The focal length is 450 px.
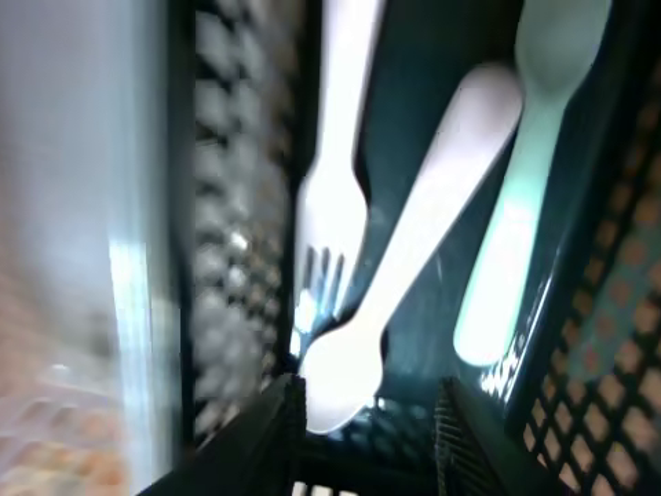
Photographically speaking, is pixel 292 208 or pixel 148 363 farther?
pixel 292 208

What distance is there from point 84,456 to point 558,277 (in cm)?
21.5

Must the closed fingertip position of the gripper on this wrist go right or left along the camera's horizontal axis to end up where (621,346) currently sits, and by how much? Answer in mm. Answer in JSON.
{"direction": "right", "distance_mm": 71}

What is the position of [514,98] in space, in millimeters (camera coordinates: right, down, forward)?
(57, -46, 133)

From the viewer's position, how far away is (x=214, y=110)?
97mm

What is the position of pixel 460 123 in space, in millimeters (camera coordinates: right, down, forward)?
(42, -40, 139)

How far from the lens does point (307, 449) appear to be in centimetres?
20.0

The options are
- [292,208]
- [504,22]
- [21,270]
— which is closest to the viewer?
[504,22]

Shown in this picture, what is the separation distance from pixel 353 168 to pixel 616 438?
109 millimetres

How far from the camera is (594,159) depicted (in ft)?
0.438

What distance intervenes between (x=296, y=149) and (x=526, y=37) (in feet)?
0.254

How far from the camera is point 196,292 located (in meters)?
0.105

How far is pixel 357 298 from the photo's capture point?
0.553 feet

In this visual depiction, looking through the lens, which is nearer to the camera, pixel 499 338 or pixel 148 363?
pixel 148 363

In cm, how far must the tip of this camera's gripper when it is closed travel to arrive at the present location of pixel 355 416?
10.3

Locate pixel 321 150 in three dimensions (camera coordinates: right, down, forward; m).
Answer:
(-0.003, -0.032, 0.150)

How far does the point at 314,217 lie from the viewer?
160 mm

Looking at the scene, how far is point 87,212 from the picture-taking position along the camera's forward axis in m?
0.195

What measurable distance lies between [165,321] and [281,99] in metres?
0.069

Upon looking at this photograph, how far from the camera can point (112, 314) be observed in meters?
0.210

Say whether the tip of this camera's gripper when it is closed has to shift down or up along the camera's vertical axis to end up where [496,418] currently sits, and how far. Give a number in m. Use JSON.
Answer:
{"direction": "down", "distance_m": 0.034}

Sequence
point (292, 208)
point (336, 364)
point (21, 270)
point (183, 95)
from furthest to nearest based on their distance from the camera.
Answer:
point (21, 270), point (336, 364), point (292, 208), point (183, 95)

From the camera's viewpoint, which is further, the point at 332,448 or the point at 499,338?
the point at 332,448

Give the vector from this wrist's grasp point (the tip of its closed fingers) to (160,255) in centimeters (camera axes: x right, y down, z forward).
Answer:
(-4.1, -3.3, -0.5)

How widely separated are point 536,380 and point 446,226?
0.068m

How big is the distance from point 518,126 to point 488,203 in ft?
0.087

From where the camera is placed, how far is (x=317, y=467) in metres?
0.201
